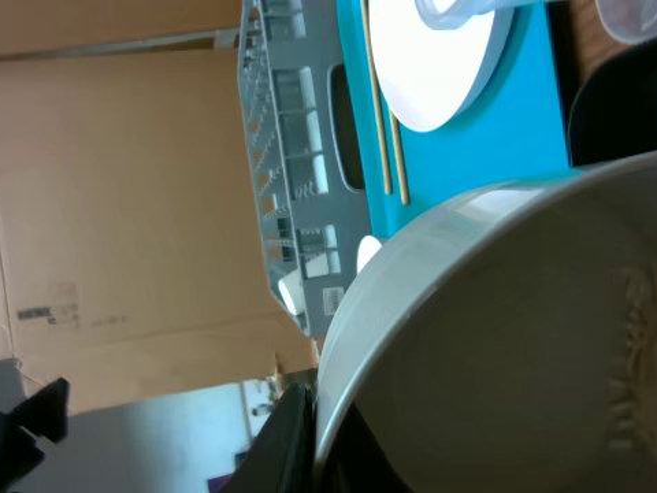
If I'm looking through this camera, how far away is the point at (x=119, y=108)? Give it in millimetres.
about 992 millimetres
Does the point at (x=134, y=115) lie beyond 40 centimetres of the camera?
yes
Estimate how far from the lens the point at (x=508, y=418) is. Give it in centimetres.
about 13.0 centimetres
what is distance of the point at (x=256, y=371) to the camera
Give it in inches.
about 42.1 inches
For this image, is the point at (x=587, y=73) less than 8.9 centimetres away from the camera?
no
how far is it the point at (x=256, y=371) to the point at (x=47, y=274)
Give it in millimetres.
about 521 millimetres
